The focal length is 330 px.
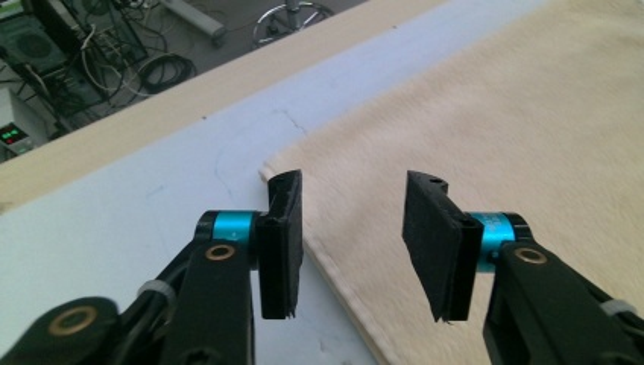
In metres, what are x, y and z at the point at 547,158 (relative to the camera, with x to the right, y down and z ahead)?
(0.154, -0.016, 0.223)

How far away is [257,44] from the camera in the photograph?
126.6cm

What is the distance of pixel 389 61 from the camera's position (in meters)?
0.29

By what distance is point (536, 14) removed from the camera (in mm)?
301

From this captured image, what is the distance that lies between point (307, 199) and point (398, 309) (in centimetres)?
8.8

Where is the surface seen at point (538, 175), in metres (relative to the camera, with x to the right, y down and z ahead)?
(0.143, -0.005, 0.217)

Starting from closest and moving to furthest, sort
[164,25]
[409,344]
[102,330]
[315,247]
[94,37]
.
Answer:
[102,330]
[409,344]
[315,247]
[94,37]
[164,25]

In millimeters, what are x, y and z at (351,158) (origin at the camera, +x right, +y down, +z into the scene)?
(21, -17, 238)

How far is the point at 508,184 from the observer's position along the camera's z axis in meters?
0.21

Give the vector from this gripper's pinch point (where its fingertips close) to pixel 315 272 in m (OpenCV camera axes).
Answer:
(-0.014, 0.046, 0.083)

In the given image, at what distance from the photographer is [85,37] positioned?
46.42 inches

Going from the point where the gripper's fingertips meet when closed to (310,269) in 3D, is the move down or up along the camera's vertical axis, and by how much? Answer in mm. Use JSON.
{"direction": "down", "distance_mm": 45}

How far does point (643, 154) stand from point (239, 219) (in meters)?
0.27

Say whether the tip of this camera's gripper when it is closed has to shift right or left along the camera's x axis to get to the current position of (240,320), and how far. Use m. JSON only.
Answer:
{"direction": "left", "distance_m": 0.022}

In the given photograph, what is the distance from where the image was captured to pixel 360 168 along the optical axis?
23.3 centimetres

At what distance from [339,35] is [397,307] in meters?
0.27

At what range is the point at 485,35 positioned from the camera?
300mm

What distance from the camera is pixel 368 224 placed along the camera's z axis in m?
0.21

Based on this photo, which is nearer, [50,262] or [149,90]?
[50,262]

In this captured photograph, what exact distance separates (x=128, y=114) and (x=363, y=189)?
0.763ft

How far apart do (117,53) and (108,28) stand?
3.61 inches

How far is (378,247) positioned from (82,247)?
7.69 inches

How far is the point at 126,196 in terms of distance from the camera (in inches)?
9.34

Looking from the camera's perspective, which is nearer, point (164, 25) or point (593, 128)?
point (593, 128)

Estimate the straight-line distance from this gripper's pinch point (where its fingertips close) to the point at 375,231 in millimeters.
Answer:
99

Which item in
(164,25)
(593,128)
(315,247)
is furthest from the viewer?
(164,25)

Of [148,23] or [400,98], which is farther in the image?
[148,23]
